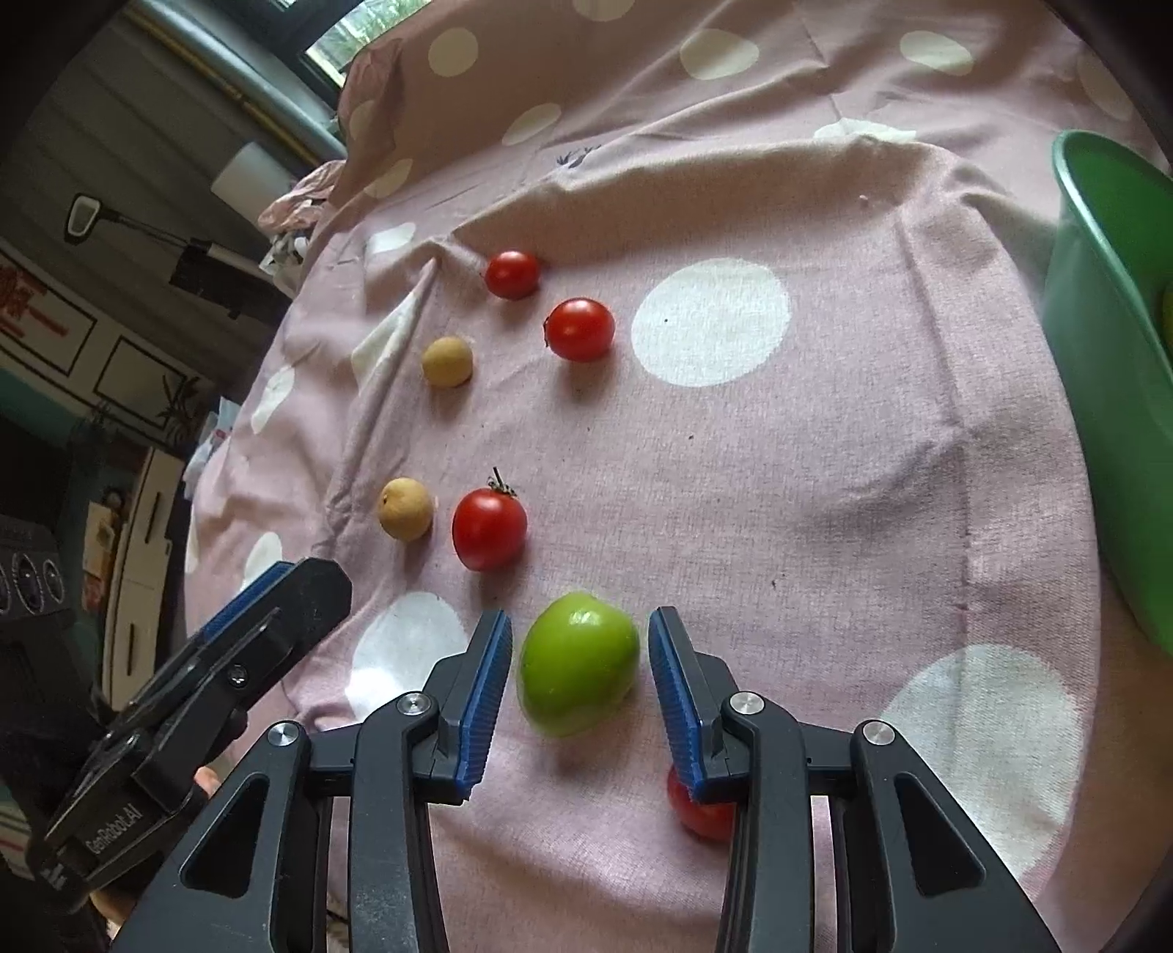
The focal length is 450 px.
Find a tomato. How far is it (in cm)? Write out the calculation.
Position in the image: (490, 520)
Opposite edges: (464, 496), (513, 561)
Size in pixels = sqrt((513 - 464)**2 + (561 - 496)**2) = 81 px
True size ~ 2.9 cm
Depth = focal length * true size / size in pixels = 450 * 2.9 / 81 = 16.1 cm
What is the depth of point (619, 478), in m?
0.163
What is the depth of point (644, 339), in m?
0.181
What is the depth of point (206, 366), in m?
1.508
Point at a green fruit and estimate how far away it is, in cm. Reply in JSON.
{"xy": [580, 653], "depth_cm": 10.7}
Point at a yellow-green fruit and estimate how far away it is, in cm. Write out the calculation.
Position in the image: (405, 501)
Opposite edges: (396, 539), (415, 480)
Size in pixels = sqrt((415 - 396)**2 + (539 - 480)**2) = 62 px
True size ~ 2.7 cm
Depth = focal length * true size / size in pixels = 450 * 2.7 / 62 = 19.6 cm
